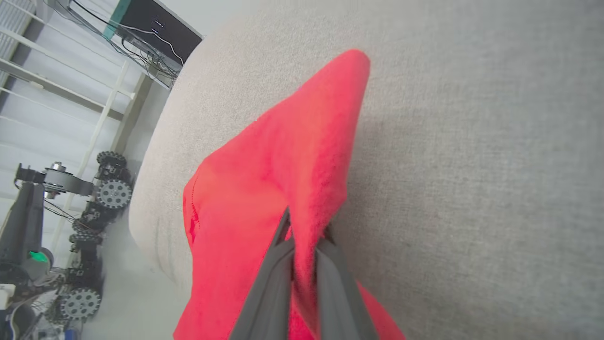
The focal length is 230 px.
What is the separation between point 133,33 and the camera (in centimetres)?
119.2

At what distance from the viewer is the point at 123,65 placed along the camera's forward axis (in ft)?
6.164

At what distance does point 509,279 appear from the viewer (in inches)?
3.85

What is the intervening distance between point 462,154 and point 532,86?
0.045 m

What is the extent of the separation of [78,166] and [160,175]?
87.59 inches

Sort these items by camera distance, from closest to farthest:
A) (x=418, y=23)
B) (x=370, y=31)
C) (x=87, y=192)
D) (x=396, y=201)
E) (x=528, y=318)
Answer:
(x=528, y=318)
(x=396, y=201)
(x=418, y=23)
(x=370, y=31)
(x=87, y=192)

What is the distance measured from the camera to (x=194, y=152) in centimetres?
32.4

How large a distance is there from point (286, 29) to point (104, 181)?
1793 mm

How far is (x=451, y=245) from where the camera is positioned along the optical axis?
0.114 meters

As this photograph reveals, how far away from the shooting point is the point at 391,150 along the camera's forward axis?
0.144m

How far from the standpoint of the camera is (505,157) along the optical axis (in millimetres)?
108

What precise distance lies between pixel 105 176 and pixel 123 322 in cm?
95.8

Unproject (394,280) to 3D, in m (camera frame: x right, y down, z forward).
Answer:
(0.051, 0.050, 0.127)

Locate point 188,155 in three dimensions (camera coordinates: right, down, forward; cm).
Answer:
(-16.4, -4.9, 33.6)

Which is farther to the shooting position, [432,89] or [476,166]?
[432,89]

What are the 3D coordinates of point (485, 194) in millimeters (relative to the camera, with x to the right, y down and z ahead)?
(88, 3, 110)

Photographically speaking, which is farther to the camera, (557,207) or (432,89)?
(432,89)

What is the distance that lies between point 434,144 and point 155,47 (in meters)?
1.652

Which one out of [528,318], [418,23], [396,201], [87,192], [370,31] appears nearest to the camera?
[528,318]

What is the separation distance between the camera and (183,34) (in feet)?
4.287

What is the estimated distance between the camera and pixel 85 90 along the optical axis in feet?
5.867

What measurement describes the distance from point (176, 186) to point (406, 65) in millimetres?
324

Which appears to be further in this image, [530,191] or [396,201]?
[396,201]
